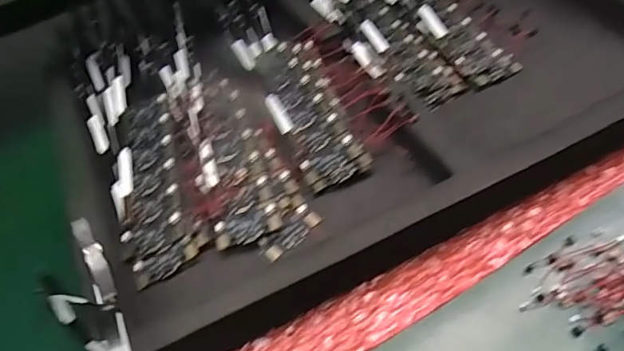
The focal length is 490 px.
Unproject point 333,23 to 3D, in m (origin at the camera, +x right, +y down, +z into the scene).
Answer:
(0.017, -0.123, 0.399)

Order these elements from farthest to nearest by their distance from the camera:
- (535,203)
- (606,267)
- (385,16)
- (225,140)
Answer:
1. (385,16)
2. (225,140)
3. (535,203)
4. (606,267)

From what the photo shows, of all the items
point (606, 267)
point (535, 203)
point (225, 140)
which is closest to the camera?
point (606, 267)

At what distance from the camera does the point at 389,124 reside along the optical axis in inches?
12.31

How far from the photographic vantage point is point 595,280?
0.269 meters

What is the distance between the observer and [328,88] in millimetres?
350

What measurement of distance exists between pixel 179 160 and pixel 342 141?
4.20 inches

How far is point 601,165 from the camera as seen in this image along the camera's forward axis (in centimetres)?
31.4

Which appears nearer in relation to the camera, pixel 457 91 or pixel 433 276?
pixel 433 276

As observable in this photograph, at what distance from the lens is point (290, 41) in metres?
0.384

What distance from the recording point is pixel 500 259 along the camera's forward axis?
28.1 cm

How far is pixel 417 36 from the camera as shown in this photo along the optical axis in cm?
39.4

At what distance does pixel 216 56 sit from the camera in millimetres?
395

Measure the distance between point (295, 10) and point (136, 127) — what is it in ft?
0.545

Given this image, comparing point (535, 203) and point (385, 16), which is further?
point (385, 16)

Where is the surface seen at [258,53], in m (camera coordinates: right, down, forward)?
(-0.042, -0.096, 0.387)

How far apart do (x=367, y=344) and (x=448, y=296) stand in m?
0.052

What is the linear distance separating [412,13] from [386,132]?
0.149m

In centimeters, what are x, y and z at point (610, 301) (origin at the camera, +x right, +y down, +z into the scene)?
(15.7, 6.6, 25.9)

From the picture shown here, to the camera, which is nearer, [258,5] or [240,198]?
[240,198]

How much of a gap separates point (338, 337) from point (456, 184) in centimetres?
10.5

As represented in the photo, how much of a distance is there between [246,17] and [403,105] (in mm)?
174

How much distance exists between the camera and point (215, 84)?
37.3 cm
